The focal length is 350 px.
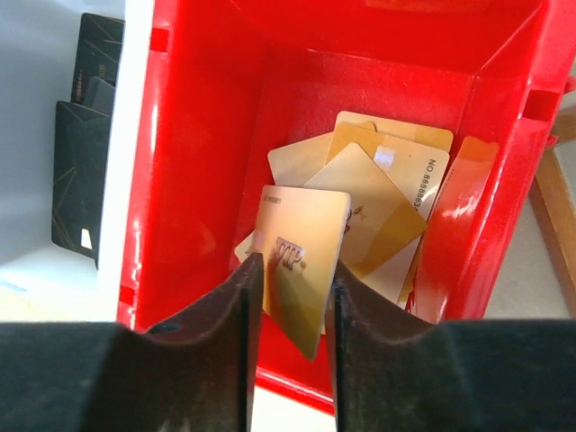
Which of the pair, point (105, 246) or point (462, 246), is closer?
point (462, 246)

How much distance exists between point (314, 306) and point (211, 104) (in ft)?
0.288

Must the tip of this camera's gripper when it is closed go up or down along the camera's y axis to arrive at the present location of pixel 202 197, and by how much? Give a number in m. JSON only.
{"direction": "up", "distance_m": 0.026}

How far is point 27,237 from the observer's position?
0.209 m

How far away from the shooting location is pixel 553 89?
0.090 metres

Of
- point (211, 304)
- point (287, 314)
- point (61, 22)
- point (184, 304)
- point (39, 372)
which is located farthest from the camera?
point (61, 22)

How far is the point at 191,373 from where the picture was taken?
5.2 centimetres

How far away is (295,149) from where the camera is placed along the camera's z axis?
0.178m

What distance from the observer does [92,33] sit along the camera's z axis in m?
0.191

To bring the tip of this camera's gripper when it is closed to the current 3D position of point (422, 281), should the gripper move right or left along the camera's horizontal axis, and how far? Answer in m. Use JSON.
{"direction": "right", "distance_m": 0.056}

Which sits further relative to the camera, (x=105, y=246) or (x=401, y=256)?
(x=401, y=256)

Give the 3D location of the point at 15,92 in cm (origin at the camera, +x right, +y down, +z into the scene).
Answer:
(-14.6, -6.7, 18.3)

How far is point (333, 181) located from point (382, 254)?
43 mm

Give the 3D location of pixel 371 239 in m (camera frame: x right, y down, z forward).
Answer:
(0.038, 0.009, 0.173)

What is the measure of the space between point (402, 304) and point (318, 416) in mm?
89

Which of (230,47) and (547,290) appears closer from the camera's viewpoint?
(230,47)

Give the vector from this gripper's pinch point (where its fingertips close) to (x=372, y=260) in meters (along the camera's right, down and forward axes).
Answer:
(0.040, 0.004, 0.025)

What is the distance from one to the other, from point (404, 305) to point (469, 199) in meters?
0.079

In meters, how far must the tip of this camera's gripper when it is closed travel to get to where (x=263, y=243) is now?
0.016

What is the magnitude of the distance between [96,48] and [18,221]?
10.9 cm

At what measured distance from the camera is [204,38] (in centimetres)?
12.4

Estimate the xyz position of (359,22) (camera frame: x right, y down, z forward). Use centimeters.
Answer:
(2.4, -7.4, 13.1)

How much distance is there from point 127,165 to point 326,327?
0.292 feet

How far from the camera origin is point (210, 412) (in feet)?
0.219

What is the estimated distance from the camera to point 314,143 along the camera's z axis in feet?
0.576

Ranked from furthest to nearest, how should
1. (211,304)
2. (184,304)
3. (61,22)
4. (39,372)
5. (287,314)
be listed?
1. (61,22)
2. (184,304)
3. (287,314)
4. (211,304)
5. (39,372)

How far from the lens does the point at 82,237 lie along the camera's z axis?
0.207 metres
